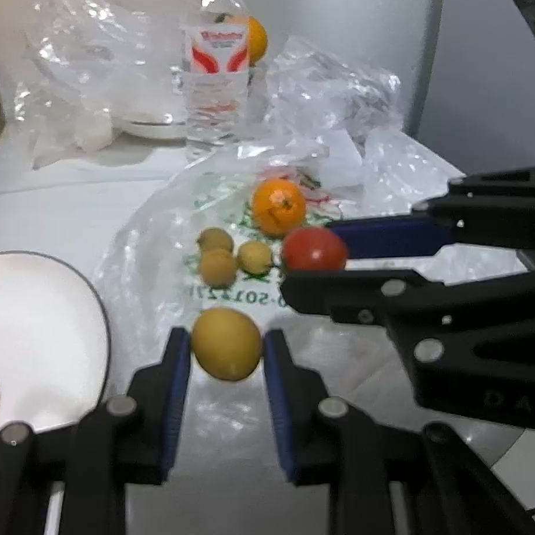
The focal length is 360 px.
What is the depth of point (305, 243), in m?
0.136
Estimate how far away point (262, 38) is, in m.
0.507
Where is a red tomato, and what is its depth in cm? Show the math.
Location: (306, 247)
Edges: (282, 247), (346, 247)
Size in pixels = 346 - 282 = 64 px
Actual size ≈ 2.6 cm
Distance = focal length * actual size / size in pixels = 360 * 2.6 / 64 = 14.6 cm
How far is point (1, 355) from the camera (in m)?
0.187
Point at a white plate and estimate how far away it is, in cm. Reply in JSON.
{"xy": [34, 318], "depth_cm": 21.0}
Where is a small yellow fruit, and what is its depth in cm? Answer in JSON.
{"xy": [254, 257], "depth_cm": 24.7}
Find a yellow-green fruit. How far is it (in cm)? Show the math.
Location: (225, 336)
Edges: (226, 307), (226, 380)
Size in pixels = 380 - 307 = 73 px
Actual size ≈ 2.5 cm
Distance = focal length * actual size / size in pixels = 360 * 2.5 / 73 = 12.3 cm
